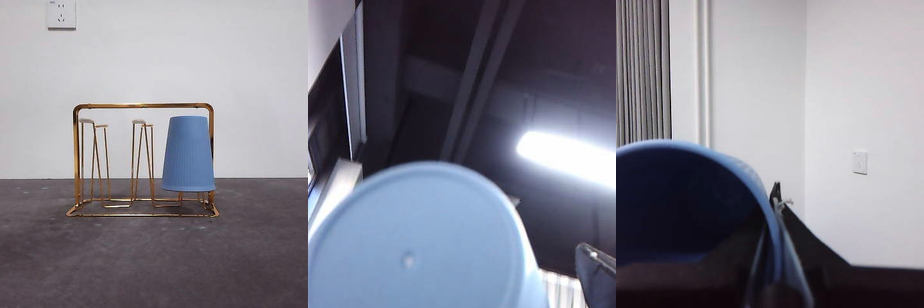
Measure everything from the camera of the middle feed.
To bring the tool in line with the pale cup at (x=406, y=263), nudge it left.
